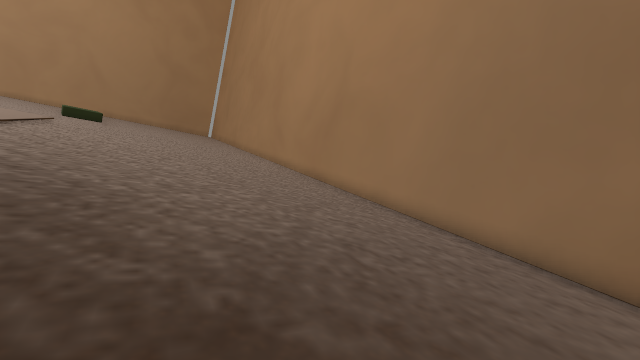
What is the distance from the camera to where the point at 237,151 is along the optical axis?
5.283ft

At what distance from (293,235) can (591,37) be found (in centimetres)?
49.6

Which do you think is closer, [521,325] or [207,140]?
[521,325]

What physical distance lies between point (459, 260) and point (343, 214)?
19.9cm

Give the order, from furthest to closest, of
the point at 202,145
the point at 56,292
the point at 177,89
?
the point at 177,89 → the point at 202,145 → the point at 56,292

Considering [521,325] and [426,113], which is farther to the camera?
[426,113]

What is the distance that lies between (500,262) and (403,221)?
0.186 meters

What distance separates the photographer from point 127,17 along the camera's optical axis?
92.54 inches

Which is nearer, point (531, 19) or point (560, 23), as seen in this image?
point (560, 23)

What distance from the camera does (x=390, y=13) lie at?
79.5 centimetres

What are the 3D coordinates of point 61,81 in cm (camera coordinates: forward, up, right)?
(223.2, 74.8, -196.3)

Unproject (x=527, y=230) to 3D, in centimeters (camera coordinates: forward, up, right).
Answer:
(44.9, -7.7, 31.7)

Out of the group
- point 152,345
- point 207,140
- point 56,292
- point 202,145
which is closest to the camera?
point 152,345

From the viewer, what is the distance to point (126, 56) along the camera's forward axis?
7.857ft

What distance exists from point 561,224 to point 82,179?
0.649m

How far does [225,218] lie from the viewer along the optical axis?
34.3cm

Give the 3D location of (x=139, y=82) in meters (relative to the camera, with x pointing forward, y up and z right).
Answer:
(2.470, 0.819, -1.517)

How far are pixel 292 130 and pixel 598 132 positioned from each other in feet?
3.241

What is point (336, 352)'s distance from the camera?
0.153 meters

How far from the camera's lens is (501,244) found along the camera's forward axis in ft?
1.569

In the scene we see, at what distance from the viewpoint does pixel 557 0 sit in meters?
0.456

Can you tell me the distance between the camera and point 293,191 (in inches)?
25.56

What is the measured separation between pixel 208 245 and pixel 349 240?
172 mm
